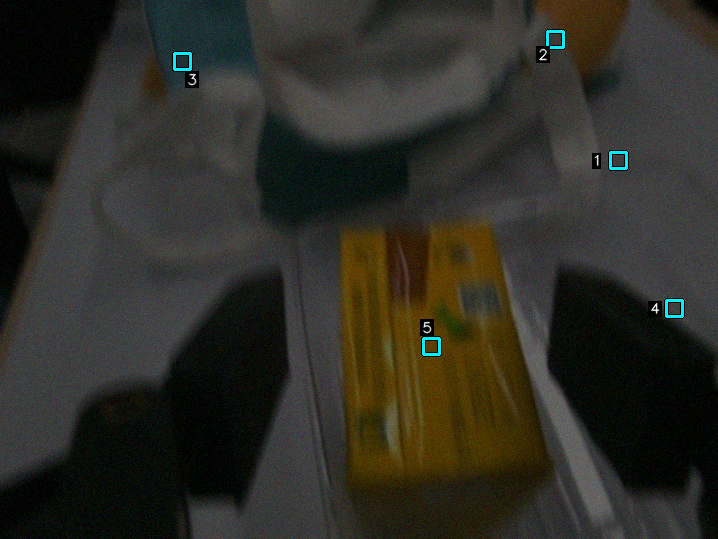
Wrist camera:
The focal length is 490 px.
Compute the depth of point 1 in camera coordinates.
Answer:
roughly 31.0 centimetres
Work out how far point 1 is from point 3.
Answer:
roughly 27.0 centimetres
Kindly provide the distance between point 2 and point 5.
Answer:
roughly 20.0 centimetres
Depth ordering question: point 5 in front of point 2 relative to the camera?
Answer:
yep
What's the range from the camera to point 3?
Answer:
roughly 26.1 centimetres
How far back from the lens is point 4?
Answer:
roughly 23.9 centimetres
